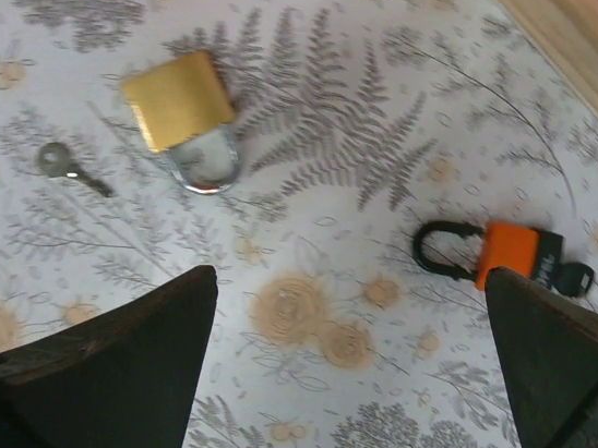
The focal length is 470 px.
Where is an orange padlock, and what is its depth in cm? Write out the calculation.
Pixel: (521, 247)
Edges: (413, 251), (561, 260)
Size in the image = √((561 − 413)² + (260 − 251)²) = 148 px
Physical size ≈ 8.5 cm
Depth = focal length × physical size ÷ size in the image = 470 × 8.5 ÷ 148 = 27.0 cm
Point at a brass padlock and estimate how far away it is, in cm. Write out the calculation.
Pixel: (177, 97)
Edges: (162, 64), (218, 192)
Size in the image = √((218 − 162)² + (192 − 64)²) = 140 px
Physical size ≈ 7.1 cm
Depth = focal length × physical size ÷ size in the image = 470 × 7.1 ÷ 140 = 23.8 cm
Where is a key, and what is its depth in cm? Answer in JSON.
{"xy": [58, 166], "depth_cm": 25.4}
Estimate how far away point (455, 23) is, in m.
0.270
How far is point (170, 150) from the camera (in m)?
0.260
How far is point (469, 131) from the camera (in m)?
0.279
